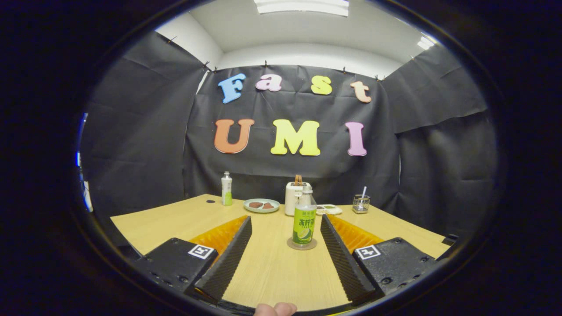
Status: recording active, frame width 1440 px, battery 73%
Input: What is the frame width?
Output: The frame width is 1440 px.
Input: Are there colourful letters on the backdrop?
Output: Yes, large colourful letters are fixed to the dark backdrop.
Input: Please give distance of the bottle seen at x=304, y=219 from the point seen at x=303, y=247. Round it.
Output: 0.10 m
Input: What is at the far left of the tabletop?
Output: It is a bottle with a green label.
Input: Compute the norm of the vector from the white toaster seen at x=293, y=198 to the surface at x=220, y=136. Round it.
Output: 0.72 m
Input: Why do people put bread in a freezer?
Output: Freezing bread keeps it from going stale or mouldy for longer.
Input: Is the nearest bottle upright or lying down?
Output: Standing upright
